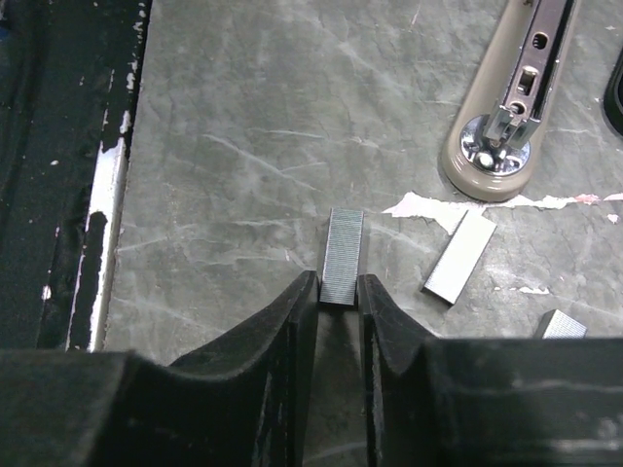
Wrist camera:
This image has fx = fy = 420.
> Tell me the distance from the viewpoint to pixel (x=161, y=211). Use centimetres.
17.0 centimetres
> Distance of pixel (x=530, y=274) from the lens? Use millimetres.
151 millimetres
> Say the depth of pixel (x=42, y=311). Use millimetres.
158 millimetres
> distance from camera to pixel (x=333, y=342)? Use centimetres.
14.7 centimetres
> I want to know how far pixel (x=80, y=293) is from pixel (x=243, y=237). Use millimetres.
60 millimetres
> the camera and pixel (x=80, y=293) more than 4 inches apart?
yes
